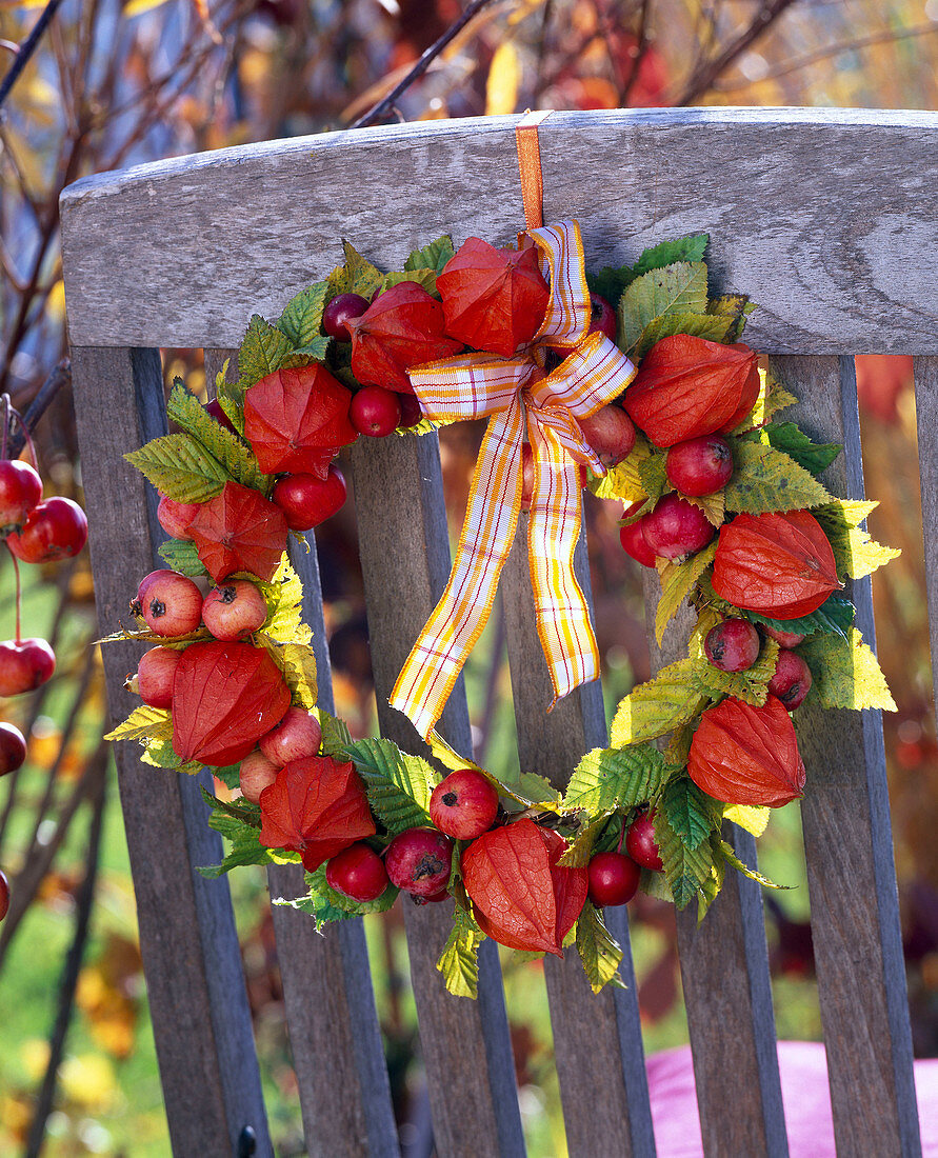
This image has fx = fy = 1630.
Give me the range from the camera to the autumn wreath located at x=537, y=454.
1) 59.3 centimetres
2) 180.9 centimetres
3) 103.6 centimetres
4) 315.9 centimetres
1
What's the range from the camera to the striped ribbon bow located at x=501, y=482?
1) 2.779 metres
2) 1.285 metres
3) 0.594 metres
3
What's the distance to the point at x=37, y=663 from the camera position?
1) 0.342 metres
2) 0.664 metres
2
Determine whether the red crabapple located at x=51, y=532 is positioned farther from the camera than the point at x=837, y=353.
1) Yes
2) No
1
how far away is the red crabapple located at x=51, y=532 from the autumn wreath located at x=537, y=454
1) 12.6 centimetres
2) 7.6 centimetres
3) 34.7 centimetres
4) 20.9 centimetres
4
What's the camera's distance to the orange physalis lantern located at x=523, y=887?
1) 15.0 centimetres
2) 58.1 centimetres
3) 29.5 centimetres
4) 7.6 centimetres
2
